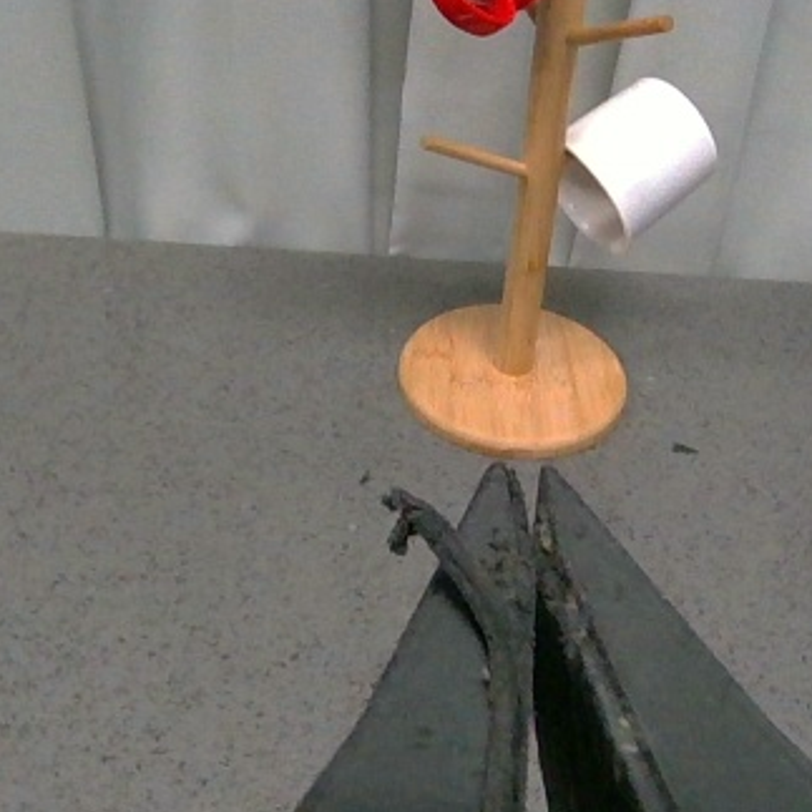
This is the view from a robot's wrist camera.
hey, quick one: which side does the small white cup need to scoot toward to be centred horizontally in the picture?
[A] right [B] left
[B] left
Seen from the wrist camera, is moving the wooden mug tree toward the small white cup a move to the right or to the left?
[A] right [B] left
[A] right
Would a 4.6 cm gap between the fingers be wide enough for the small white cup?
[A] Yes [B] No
[B] No
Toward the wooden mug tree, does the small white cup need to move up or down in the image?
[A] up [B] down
[B] down
